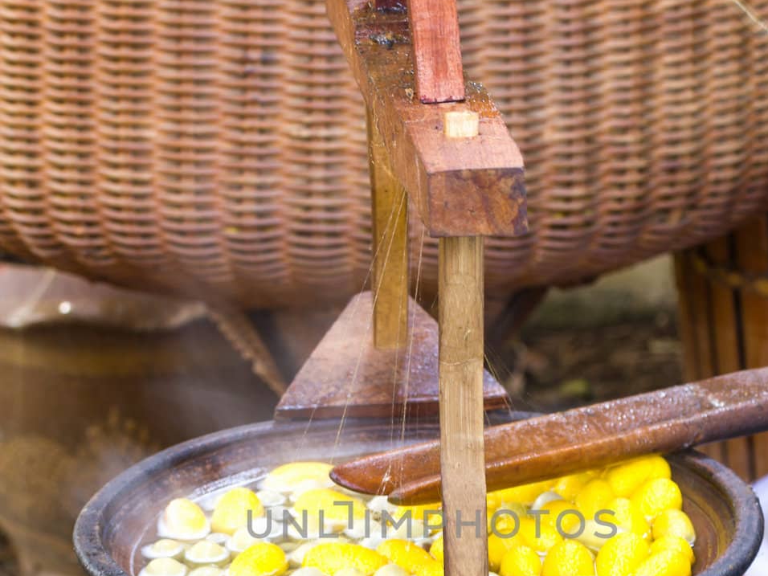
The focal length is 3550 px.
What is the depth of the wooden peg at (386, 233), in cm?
159.3
